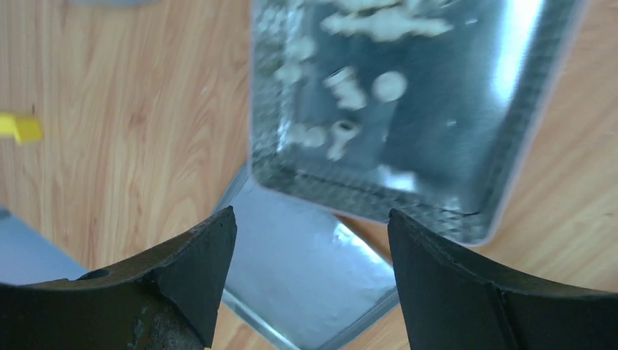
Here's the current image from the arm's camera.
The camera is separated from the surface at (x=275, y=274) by 0.330 m.
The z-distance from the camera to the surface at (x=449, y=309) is 0.084 m.
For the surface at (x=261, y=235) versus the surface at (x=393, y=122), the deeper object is the surface at (x=261, y=235).
